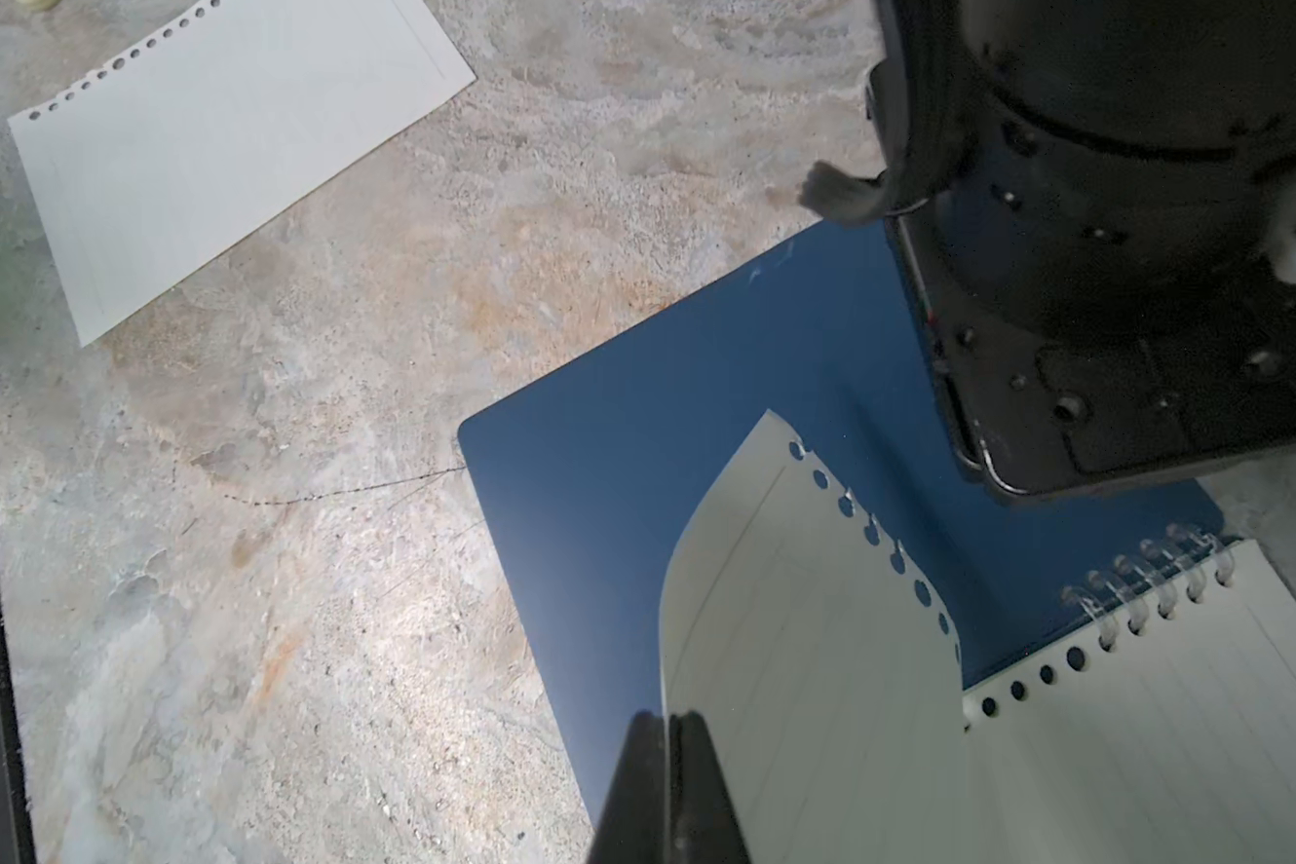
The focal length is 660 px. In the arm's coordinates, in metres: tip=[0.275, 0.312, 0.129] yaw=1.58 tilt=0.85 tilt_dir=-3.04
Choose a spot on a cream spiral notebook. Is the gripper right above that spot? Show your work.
Cream spiral notebook: pixel (1158, 801)
Spot straight below the gripper: (693, 701)
Offset right in the picture ~ 0.132 m
Offset up in the picture ~ -0.023 m
Picture right, in the arm's axes = (cos(yaw), sin(yaw)) = (cos(1.58), sin(1.58)) = (-0.009, 1.000)
Picture up, in the arm's axes = (-sin(yaw), cos(yaw)) = (-1.000, -0.009)
Move = offset right * picture right + offset up * picture up = 0.132 * (-0.009, 1.000) + (-0.023) * (-1.000, -0.009) = (0.022, 0.132) m
Goal = tip + move = (0.275, 0.312) + (0.022, 0.132) = (0.297, 0.444) m
Length of the move = sqrt(0.022**2 + 0.132**2) = 0.134 m
Lined up (within 0.02 m)? 0.134 >= 0.02, so no
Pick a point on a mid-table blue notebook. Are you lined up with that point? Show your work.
Mid-table blue notebook: pixel (599, 455)
Spot straight below the gripper: (693, 701)
Offset right in the picture ~ -0.032 m
Offset up in the picture ~ 0.075 m
Picture right, in the arm's axes = (cos(yaw), sin(yaw)) = (cos(1.58), sin(1.58)) = (-0.009, 1.000)
Picture up, in the arm's axes = (-sin(yaw), cos(yaw)) = (-1.000, -0.009)
Move = offset right * picture right + offset up * picture up = -0.032 * (-0.009, 1.000) + 0.075 * (-1.000, -0.009) = (-0.075, -0.033) m
Goal = tip + move = (0.275, 0.312) + (-0.075, -0.033) = (0.200, 0.279) m
Length of the move = sqrt((-0.075)**2 + (-0.033)**2) = 0.082 m
Lined up (within 0.02 m)? 0.082 >= 0.02, so no
